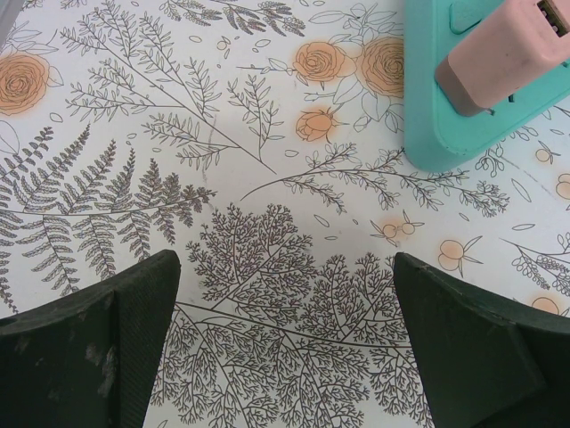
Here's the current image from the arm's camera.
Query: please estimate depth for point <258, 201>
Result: Approximately 17.8 cm.
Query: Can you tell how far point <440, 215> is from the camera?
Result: Approximately 17.1 cm.
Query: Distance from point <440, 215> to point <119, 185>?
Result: Approximately 16.5 cm.
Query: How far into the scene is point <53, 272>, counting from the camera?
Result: Approximately 17.4 cm.
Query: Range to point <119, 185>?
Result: Approximately 18.3 cm.
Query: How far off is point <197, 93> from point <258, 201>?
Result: Approximately 7.3 cm.
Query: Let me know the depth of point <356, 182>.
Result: Approximately 17.8 cm.
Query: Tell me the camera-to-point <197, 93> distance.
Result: Approximately 19.5 cm.
